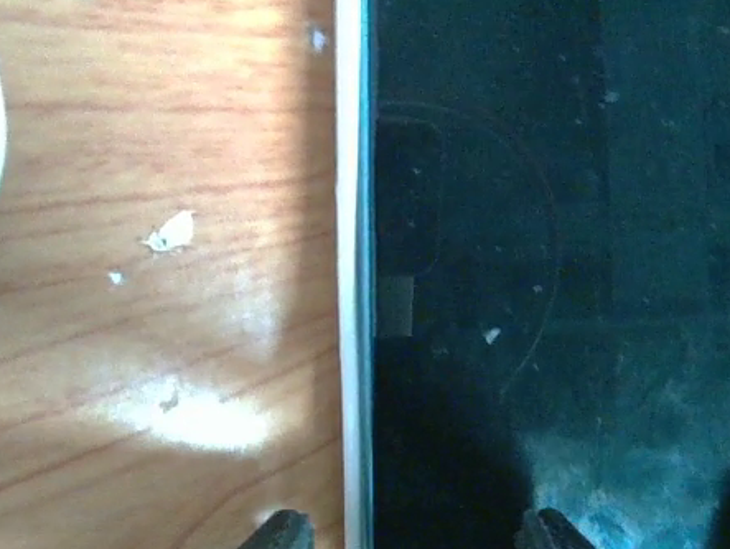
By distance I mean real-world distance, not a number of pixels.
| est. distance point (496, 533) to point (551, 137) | 6.1 cm |
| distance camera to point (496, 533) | 9.8 cm |
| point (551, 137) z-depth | 8.9 cm |
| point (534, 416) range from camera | 9.5 cm |
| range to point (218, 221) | 8.8 cm |
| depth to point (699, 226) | 8.9 cm |
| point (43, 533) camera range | 7.9 cm |
